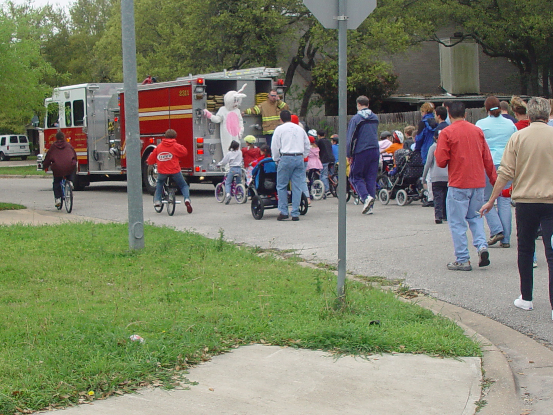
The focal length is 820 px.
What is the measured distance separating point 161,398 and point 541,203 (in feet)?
12.8

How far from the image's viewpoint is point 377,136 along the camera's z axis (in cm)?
1600

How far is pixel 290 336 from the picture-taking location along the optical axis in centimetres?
654

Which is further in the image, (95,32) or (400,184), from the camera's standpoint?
(95,32)

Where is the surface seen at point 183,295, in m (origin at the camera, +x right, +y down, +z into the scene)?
(-0.89, 0.84, 7.92)

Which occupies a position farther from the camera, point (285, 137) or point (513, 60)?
point (513, 60)

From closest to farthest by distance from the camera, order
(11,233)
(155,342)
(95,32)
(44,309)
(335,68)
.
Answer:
1. (155,342)
2. (44,309)
3. (11,233)
4. (335,68)
5. (95,32)

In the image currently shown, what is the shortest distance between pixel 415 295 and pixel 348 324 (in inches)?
84.7

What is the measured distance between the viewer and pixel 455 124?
9.68 meters

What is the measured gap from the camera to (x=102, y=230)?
1300 centimetres

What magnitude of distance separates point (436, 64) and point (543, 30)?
917cm

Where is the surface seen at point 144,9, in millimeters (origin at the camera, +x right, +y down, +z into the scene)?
(-7252, -10890, 44395)

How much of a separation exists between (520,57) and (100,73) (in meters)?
26.5

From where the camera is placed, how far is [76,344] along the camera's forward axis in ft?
19.7

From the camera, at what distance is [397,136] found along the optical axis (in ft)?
64.3

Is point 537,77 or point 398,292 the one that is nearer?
point 398,292

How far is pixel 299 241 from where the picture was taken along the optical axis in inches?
488

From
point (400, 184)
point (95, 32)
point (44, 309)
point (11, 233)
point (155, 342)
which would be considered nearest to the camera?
point (155, 342)

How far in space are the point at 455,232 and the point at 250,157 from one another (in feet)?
29.8

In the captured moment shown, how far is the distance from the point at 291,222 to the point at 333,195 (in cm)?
498

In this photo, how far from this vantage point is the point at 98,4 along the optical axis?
59.7 metres

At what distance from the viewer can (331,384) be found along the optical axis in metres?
5.62

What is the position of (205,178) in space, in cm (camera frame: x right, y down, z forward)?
(-178, -73, 2049)
